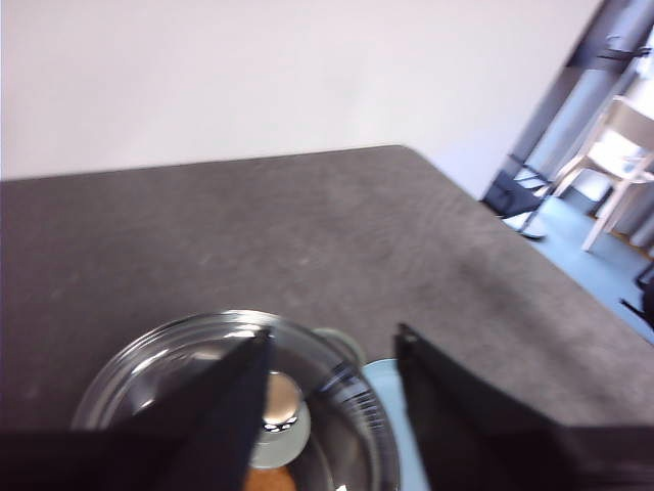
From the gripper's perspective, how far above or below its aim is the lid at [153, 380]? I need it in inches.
6.5 inches down.
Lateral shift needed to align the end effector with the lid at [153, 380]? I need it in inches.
5.8 inches to the left.
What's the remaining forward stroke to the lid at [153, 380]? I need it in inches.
Roughly 8.0 inches.
